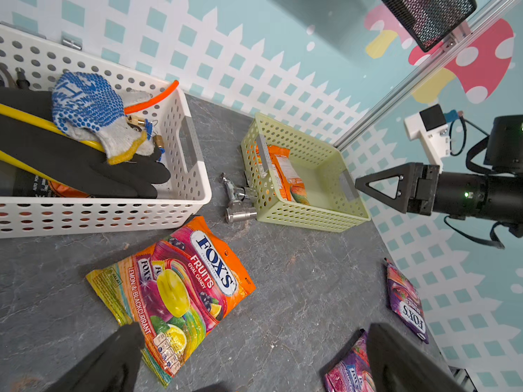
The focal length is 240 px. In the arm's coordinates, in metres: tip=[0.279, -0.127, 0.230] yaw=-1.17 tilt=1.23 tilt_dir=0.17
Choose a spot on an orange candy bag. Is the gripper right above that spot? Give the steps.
Orange candy bag: at (175, 287)
Going straight down, the gripper lands at: (132, 385)
Gap right in the image: about 0.016 m
Gap up in the image: about 0.089 m
Image right, in the arm's axes = (cos(yaw), sin(yaw)) = (cos(-1.17), sin(-1.17)) = (0.390, -0.921)
Image up, in the arm's axes = (-sin(yaw), cos(yaw)) = (0.921, 0.390)
Move = gap right * image right + gap up * image up = 0.016 * (0.390, -0.921) + 0.089 * (0.921, 0.390) = (0.088, 0.020) m
New position = tip + move = (0.279, -0.127) + (0.088, 0.020) = (0.367, -0.107) m
Length of the move = sqrt(0.088^2 + 0.020^2) = 0.090 m
Lined up (within 0.02 m)? 0.090 >= 0.02, so no
